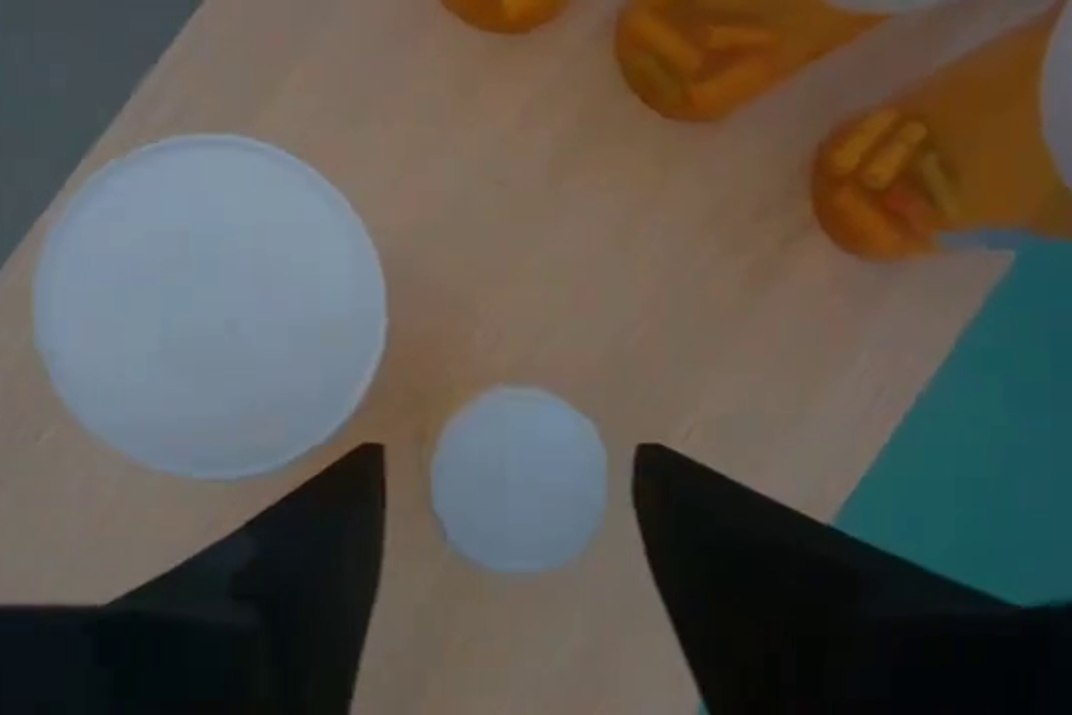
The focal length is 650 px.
Exchanging the larger white cap at pixel column 209, row 302 with the small white-capped bottle at pixel column 519, row 479, does the small white-capped bottle at pixel column 519, row 479 travel toward the image's left or right side?
Left.
After rotating the image 180 degrees, does the larger white cap at pixel column 209, row 302 appear to the left of the small white-capped bottle at pixel column 519, row 479?
No.
With a dark bar growing down from the image's top, would the small white-capped bottle at pixel column 519, row 479 stay uncovered longer than the larger white cap at pixel column 209, row 302?
Yes.
